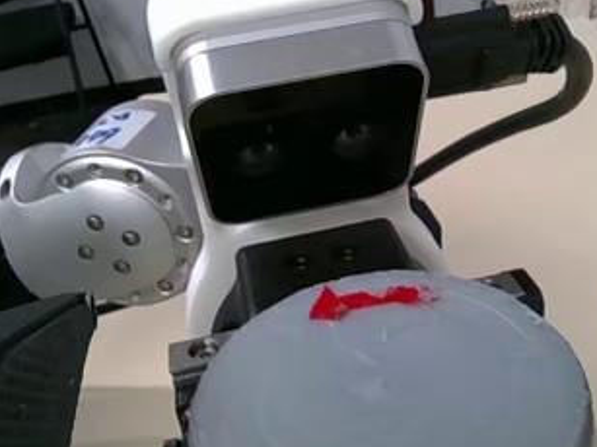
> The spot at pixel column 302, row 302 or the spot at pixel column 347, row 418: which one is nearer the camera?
The spot at pixel column 347, row 418.
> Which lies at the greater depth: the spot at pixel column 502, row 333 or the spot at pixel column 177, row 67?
The spot at pixel column 177, row 67.
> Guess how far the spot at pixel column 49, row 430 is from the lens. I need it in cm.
8.2 cm.
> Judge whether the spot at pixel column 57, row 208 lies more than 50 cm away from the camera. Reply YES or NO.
NO.
